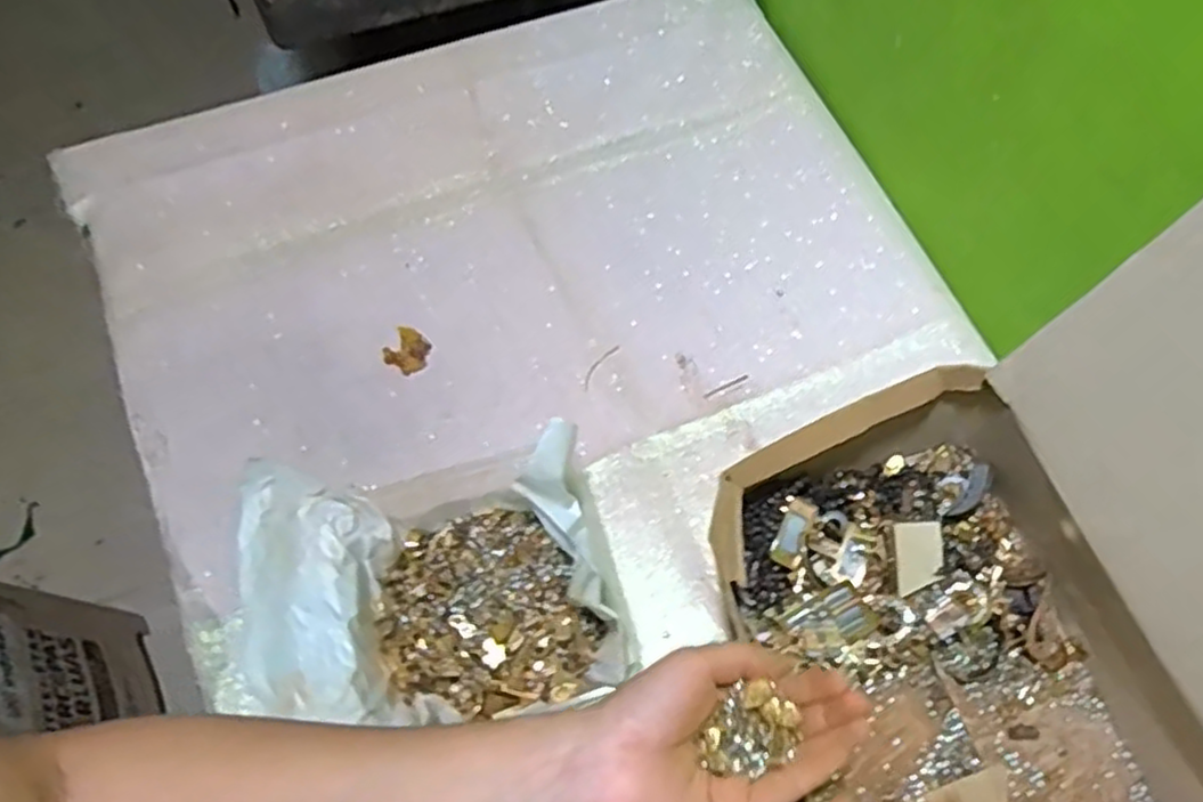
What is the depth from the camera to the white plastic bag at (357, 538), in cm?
50.6
